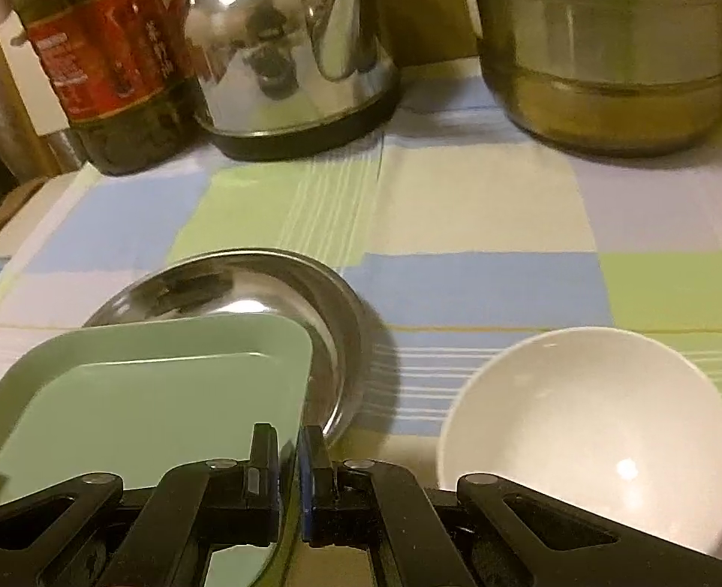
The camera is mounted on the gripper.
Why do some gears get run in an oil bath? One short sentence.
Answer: The oil reduces friction and wear and carries away heat.
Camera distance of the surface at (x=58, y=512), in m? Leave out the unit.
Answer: 0.075
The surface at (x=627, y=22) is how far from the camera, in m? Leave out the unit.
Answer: 0.340
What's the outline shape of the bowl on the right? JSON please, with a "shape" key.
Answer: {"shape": "round"}
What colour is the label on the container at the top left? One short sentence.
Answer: The label is mostly red.
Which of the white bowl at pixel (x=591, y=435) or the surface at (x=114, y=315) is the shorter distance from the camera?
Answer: white bowl at pixel (x=591, y=435)
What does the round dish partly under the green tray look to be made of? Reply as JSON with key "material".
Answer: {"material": "metal"}
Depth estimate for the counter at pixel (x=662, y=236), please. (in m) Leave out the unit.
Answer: 0.358
